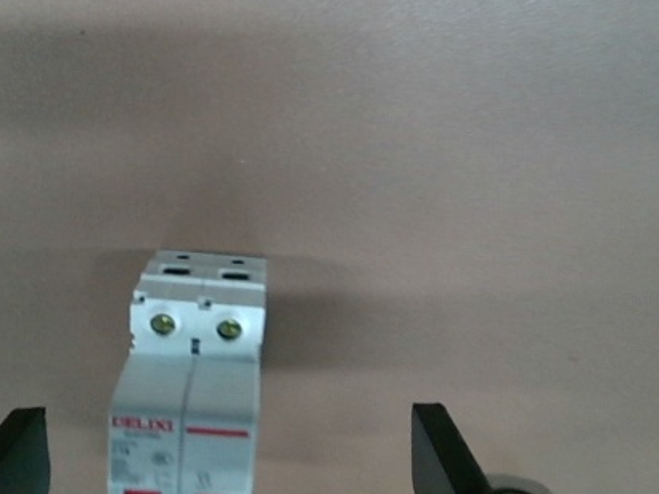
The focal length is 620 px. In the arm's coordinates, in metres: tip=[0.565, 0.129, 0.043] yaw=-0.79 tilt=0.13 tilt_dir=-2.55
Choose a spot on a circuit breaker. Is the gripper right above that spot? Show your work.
Circuit breaker: pixel (184, 430)
Spot straight below the gripper: (229, 417)
Offset right in the image ≈ -0.010 m
Offset up in the image ≈ 0.007 m (measured parallel to the ground, though from here the point appears below the landing spot)
Image right, in the arm's axes = (cos(yaw), sin(yaw)) = (cos(-0.79), sin(-0.79)) = (0.704, -0.710)
Image up, in the arm's axes = (-sin(yaw), cos(yaw)) = (0.710, 0.704)
Move = offset right · image right + offset up · image up = -0.010 · (0.704, -0.710) + 0.007 · (0.710, 0.704) = (-0.002, 0.012) m
Goal = tip + move = (0.565, 0.129) + (-0.002, 0.012) = (0.563, 0.141) m
Length of the move = √((-0.002)² + 0.012²) = 0.012 m
Lined up (within 0.02 m)? 0.012 < 0.02, so yes
